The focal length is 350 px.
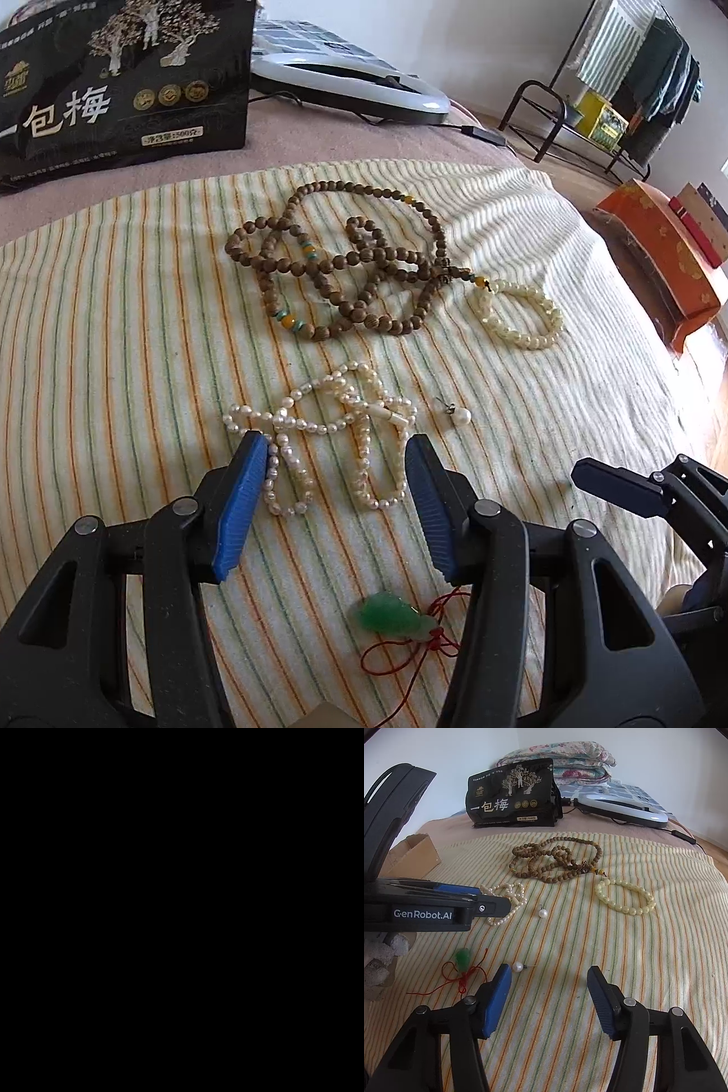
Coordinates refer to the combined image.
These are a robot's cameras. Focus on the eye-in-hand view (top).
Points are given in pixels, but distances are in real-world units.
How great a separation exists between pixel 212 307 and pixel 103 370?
0.057 metres

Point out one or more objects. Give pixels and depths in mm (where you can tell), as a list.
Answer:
- single pearl earring (459, 414): 148 mm
- brown wooden bead necklace (350, 264)
- striped towel (109, 348): 118 mm
- green jade pendant (388, 613): 104 mm
- orange box (663, 252)
- tangled white pearl necklace (333, 426)

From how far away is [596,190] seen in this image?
155.0 centimetres

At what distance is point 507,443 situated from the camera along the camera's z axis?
0.505 ft

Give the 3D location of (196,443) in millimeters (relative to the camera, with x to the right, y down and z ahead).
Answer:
(-61, 30, 115)

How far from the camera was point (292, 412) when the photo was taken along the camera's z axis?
0.431 ft

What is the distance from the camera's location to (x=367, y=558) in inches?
4.48

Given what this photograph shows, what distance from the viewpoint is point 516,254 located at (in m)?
0.229

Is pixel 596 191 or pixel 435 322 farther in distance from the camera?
pixel 596 191

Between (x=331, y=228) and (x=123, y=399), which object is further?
(x=331, y=228)

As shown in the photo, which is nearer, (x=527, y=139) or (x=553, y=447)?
(x=553, y=447)

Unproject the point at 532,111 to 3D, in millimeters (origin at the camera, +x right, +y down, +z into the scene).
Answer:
(1085, -1528, 1512)

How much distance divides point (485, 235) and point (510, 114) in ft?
5.987

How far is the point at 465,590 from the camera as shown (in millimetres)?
116

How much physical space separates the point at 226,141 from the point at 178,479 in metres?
0.233

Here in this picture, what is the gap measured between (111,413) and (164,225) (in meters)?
0.107

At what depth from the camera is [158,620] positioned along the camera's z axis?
3.9 cm

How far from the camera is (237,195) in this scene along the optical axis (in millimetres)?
177
